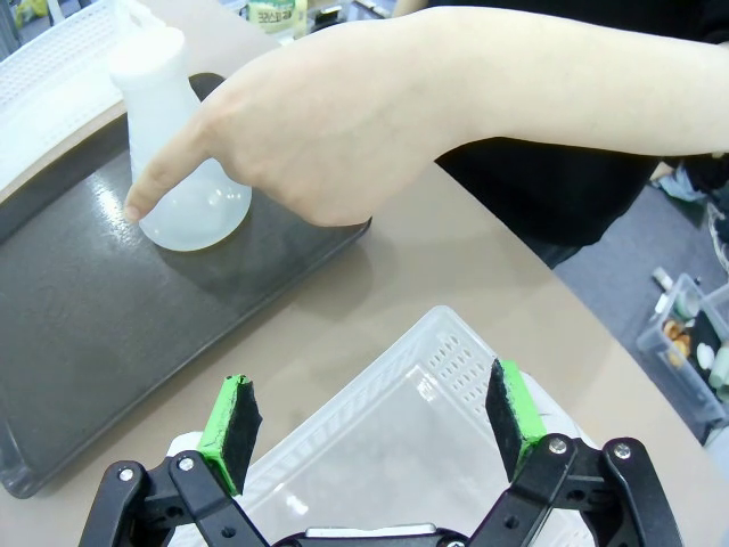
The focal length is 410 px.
What is the distance between the camera and pixel <521, 331> (inches)? -> 12.9
how far pixel <235, 268> from pixel <521, 331>
(Unit: inches) -> 9.5
Pixel <121, 255> vs pixel <645, 238>: is the first one nearer the camera? True or false? -> true
depth from camera for pixel <281, 300>
(Unit: inches) -> 12.7
What is the distance between the camera and pixel <645, 440> (inches)? -> 11.4
What distance is pixel <390, 294> from the camera at (inches)? -> 13.1
What is the distance between the camera and pixel <235, 268> (inches)? -> 12.8
Judging from the image, how far is pixel <281, 300> from pixel <390, 294> (inches)? -> 3.4
